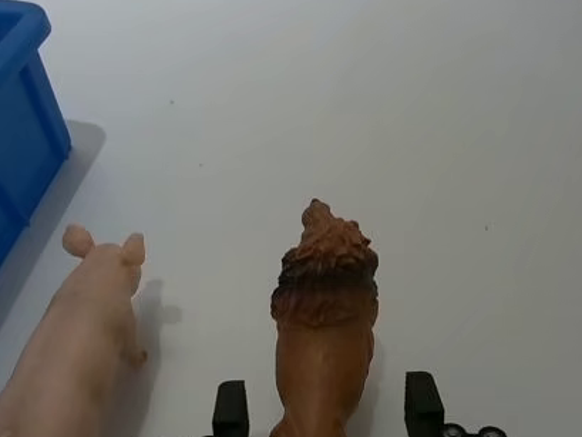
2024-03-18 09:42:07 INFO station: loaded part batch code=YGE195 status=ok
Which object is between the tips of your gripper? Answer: The brown animal figure with the shaggy mane is between the gripper tips.
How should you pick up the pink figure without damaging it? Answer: Close the gripper gently around the middle of its body, avoiding the ears and legs.
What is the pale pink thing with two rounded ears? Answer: A toy pig
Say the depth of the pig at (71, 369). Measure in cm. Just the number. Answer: 16.5
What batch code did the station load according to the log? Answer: The log gives the batch code as YGE195.
